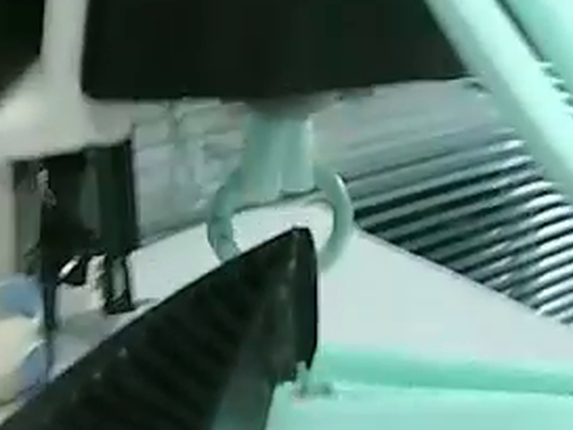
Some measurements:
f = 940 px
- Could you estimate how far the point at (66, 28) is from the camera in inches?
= 4.3
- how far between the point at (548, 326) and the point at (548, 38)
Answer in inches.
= 23.2
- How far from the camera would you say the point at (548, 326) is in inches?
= 25.6
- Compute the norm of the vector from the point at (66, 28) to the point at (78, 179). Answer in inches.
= 19.7
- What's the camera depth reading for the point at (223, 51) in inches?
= 4.5
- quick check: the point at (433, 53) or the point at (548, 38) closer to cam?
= point at (548, 38)
